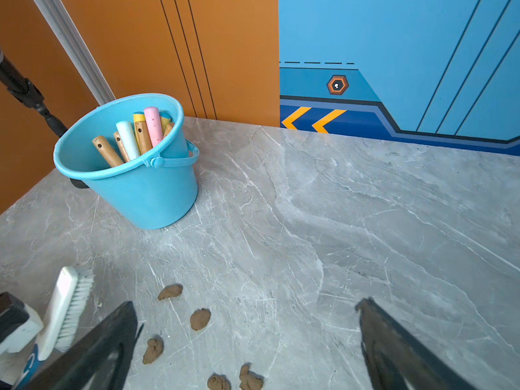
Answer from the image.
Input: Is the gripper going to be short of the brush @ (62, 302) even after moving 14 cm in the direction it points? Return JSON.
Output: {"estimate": false}
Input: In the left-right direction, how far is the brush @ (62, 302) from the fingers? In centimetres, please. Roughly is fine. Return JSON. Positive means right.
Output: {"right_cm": -21}
